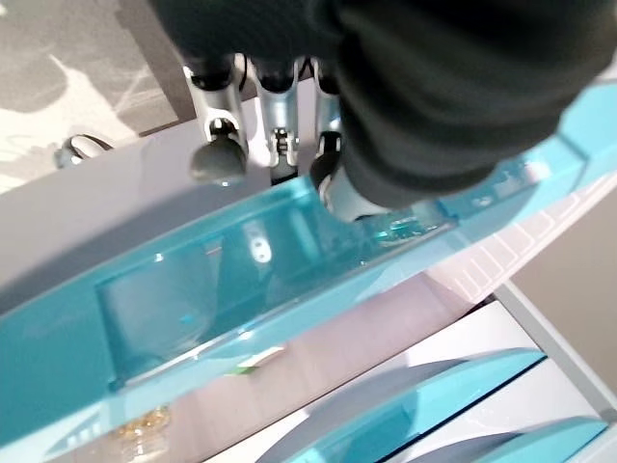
(1) I need to know which of the surface at (524, 233) and the surface at (587, 193) is farther from the camera.
Solution: surface at (524, 233)
(2) How far off is the surface at (595, 191) from whoever took this picture (centimetres)? Digits only.
Solution: 22.3
(3) How far apart, point to point, are the surface at (587, 193) and the surface at (595, 191) (centimetres)? Digits only.
Solution: 0.5
